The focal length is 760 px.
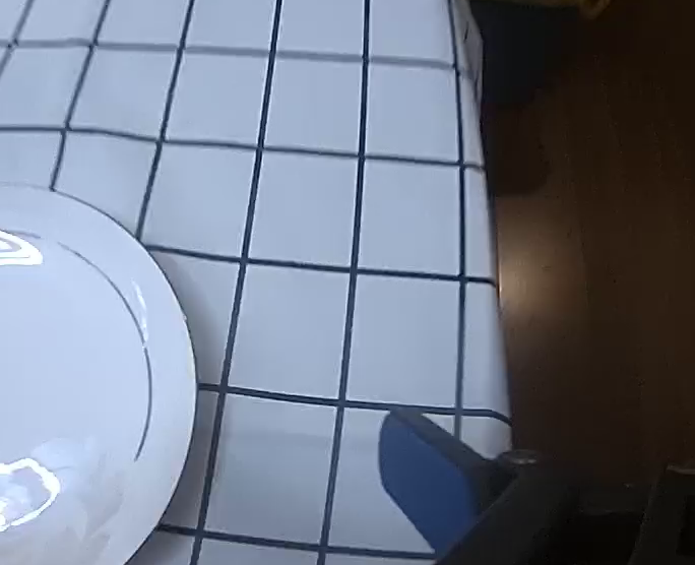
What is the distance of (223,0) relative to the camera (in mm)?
320

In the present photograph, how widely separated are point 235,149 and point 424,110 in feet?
0.258

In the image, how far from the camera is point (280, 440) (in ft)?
0.801

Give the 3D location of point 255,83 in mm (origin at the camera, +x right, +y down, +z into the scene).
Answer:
(-36, -81, 302)

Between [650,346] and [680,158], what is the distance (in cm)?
36.3

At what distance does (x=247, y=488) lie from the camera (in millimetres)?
237

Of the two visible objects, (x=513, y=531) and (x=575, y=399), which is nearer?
(x=513, y=531)

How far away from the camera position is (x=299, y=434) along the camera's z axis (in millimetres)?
245

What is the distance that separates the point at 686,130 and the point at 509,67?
0.385 meters

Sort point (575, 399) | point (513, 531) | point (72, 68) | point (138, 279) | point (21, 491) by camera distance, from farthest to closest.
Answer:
point (575, 399), point (72, 68), point (138, 279), point (21, 491), point (513, 531)

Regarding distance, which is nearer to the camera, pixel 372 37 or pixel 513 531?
pixel 513 531

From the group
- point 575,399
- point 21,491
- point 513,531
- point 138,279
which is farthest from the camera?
point 575,399

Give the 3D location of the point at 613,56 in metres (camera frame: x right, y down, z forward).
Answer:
(0.513, -0.408, 1.319)

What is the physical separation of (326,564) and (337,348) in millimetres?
73

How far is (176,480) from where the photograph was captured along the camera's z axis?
0.767ft

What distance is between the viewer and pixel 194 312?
10.25 inches

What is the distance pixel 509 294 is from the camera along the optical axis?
1.109 meters

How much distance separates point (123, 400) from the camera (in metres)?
0.245

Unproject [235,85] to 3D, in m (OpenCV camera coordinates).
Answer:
(-0.045, -0.081, 0.301)

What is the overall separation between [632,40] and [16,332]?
4.499 feet

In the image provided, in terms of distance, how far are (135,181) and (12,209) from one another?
0.049 meters

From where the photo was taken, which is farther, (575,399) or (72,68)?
(575,399)

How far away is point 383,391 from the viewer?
0.831 feet
